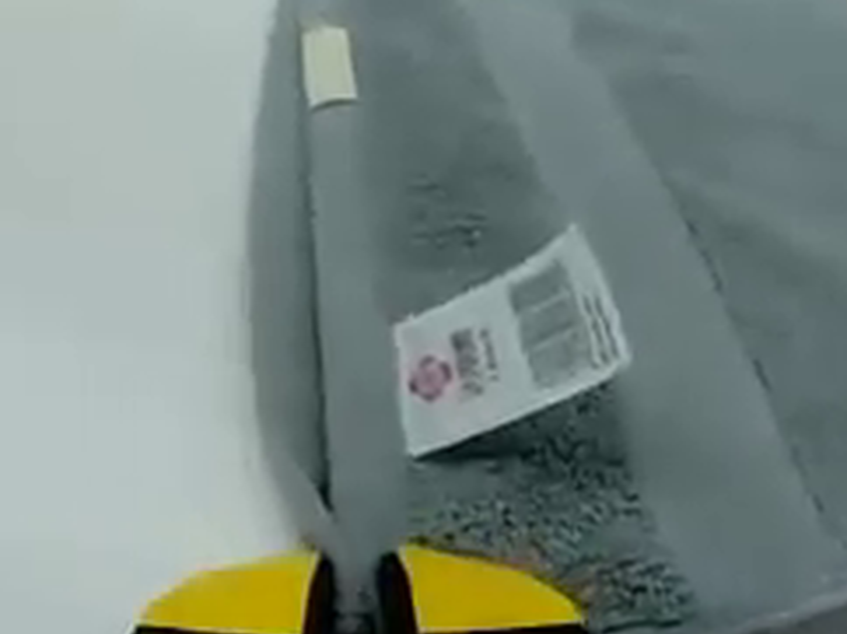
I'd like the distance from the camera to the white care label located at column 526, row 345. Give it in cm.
Approximately 13.6 cm.
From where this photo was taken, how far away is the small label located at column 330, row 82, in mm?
Approximately 222 mm.
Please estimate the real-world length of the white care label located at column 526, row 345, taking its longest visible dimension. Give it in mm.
Approximately 45 mm.
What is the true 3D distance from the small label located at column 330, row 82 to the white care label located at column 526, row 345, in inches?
Approximately 4.6 in.
